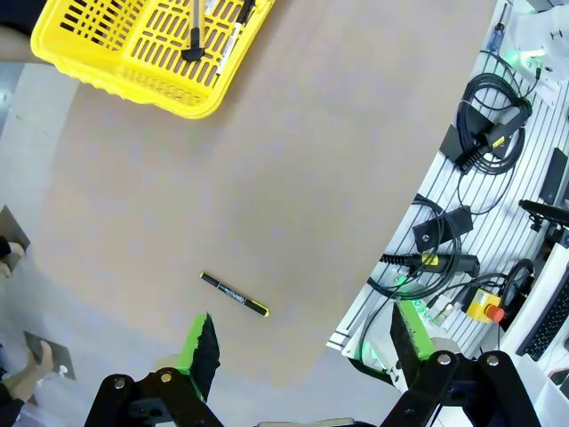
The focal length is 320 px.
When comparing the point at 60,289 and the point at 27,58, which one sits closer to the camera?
the point at 27,58

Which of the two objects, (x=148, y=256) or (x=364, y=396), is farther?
(x=364, y=396)

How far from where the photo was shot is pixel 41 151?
130.7cm

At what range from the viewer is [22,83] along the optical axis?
122.2 cm

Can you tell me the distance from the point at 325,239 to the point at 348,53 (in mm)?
298

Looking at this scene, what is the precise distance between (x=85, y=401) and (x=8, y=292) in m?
0.90

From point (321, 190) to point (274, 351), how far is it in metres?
0.31

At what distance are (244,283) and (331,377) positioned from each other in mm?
1407

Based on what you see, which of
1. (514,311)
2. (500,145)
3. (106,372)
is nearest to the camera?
(500,145)

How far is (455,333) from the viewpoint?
2.405ft

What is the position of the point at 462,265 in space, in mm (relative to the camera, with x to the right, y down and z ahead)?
(415, 116, 652)

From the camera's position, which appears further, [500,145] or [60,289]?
[60,289]

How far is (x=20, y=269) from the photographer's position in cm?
142.4

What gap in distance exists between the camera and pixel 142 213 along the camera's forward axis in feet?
1.62

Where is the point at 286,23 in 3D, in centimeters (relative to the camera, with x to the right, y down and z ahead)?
(0.7, -29.4, 43.5)

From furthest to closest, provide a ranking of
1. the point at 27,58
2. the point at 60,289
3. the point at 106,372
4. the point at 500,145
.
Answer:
the point at 106,372 → the point at 60,289 → the point at 500,145 → the point at 27,58

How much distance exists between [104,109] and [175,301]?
13.69 inches

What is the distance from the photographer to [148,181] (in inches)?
18.98

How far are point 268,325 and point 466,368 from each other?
19.16 inches

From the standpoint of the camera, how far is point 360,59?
451mm

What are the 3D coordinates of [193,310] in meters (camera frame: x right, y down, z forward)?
(-0.156, 0.169, 0.534)

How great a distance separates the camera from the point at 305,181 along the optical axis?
49.1 centimetres

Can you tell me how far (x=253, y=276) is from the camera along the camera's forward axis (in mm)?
522
